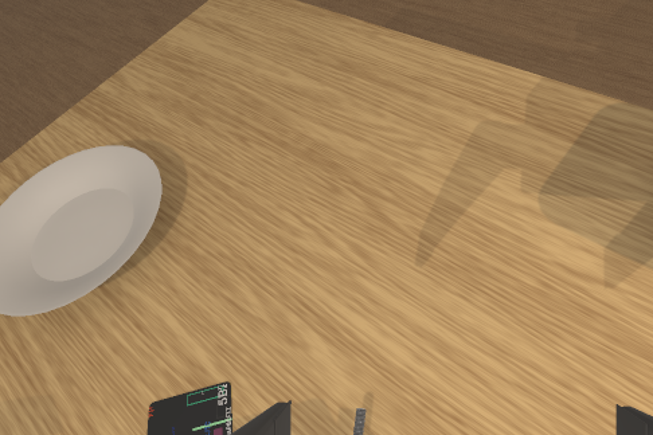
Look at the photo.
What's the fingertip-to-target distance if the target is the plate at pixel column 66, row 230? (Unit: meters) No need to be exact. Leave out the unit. 0.37
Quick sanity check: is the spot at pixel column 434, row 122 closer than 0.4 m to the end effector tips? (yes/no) yes
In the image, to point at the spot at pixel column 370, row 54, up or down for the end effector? up
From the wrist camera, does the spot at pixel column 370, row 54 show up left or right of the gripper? left
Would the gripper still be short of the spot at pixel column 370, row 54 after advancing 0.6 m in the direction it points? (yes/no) no
